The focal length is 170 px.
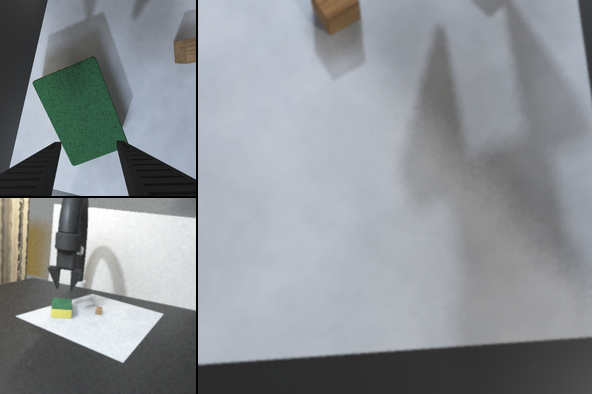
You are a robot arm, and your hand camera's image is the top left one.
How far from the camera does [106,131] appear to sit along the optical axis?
0.16m

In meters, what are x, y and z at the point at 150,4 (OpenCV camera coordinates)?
(0.051, -0.091, 0.167)

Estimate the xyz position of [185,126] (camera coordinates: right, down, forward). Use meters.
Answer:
(0.101, 0.032, 0.201)

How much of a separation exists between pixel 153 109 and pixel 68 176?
13.0cm

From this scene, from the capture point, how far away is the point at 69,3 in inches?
6.33

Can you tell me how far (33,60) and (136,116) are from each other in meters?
0.13

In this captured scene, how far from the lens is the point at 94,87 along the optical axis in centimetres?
14.8

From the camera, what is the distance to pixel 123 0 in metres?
0.16

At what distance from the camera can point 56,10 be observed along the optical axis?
0.529 feet

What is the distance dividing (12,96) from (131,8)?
0.503ft

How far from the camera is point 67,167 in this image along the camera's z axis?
7.95 inches

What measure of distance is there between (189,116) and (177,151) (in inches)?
1.77

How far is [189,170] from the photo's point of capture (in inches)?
8.47

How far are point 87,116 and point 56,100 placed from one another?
0.105ft

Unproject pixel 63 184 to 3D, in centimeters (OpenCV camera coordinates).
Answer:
(-4.4, 10.8, 20.7)

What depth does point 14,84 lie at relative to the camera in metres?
0.17

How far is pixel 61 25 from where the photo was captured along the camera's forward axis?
0.17 m
